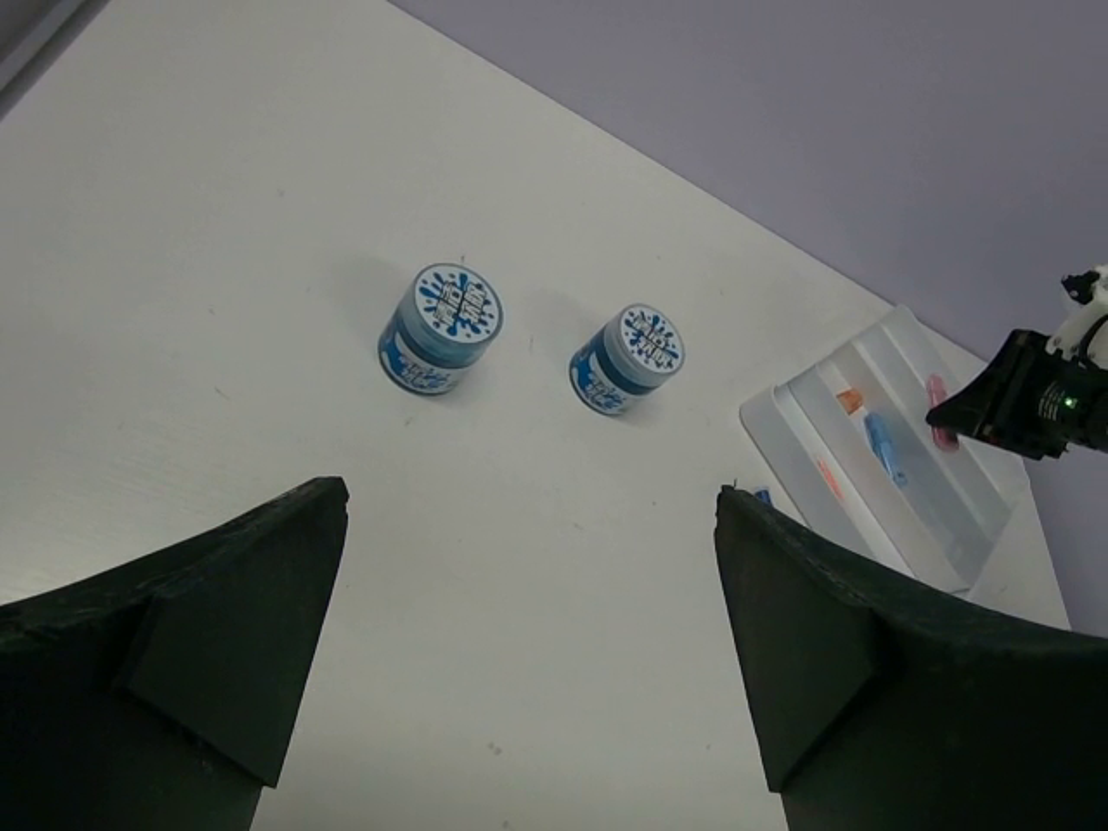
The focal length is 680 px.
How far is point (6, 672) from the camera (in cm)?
5.9
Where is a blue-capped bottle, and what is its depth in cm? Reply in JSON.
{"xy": [447, 319], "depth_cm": 42.7}
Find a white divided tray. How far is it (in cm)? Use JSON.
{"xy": [932, 528], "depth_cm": 71.5}
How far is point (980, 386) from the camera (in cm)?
59.3
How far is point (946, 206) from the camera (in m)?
0.757
